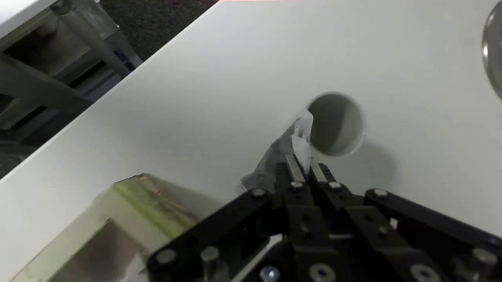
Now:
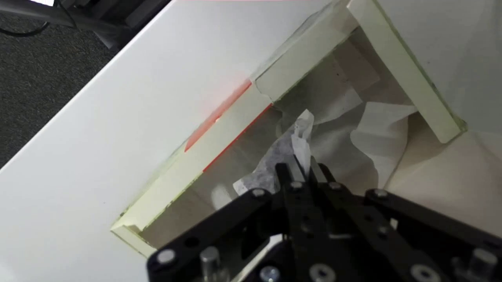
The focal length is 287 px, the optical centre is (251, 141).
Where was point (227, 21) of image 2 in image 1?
[58, 191]
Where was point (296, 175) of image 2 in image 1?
on the gripper
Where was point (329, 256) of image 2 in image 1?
on the gripper
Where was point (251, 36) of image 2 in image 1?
[82, 201]
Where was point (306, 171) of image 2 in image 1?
on the gripper
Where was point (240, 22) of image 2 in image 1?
[70, 191]
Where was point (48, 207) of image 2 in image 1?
out of view
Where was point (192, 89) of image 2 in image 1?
[21, 256]
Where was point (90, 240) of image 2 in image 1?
out of view
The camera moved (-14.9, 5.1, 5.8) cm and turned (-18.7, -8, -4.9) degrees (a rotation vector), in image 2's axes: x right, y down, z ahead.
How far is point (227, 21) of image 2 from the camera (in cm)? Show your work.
Same point in image 1: (58, 191)
Lens distortion: small
Corrected for the turn = (58, 191) rotated by (18.7, 8, 4.9) degrees = (111, 82)
Shift in x = 111 − 227 = -116 px
Pixels from centre = 111 − 251 = -140 px
Depth = (focal length × move right − pixels from centre × move ahead) ÷ shift = (287 × (-14.9) − (-140) × 5.8) ÷ (-116) = (-4276.3 − (-812)) ÷ (-116) = -3464.3 ÷ (-116) = 29.9 cm
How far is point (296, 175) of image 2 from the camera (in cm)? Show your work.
Same point in image 1: it moves with the camera, so can't triangulate
Estimated depth ≈ 14.5 cm
